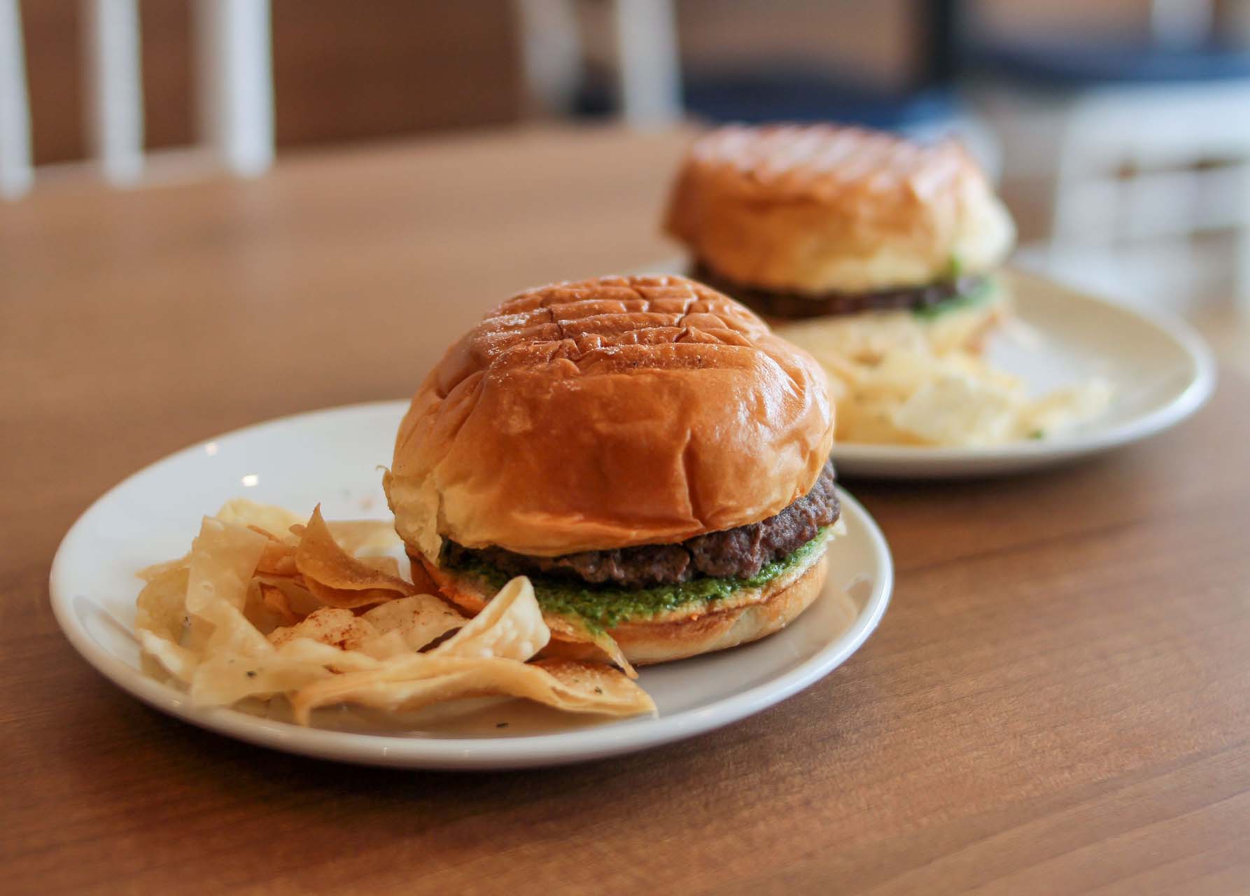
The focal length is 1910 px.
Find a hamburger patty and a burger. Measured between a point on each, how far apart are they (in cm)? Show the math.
Hamburger patty: pixel (683, 555), depth ≈ 48.9 cm
Burger: pixel (624, 467), depth ≈ 47.0 cm
Difference across the image ≈ 2.7 cm
Depth difference = 48.9 - 47.0 = 1.9 cm
Straight-line distance = sqrt(difference across the image^2 + depth difference^2) = sqrt(2.7^2 + 1.9^2) = 3.3 cm
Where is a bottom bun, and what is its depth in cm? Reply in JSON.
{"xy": [672, 626], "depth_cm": 48.2}
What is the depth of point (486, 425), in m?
0.480
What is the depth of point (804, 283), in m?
0.711
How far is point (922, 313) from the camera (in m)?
0.725
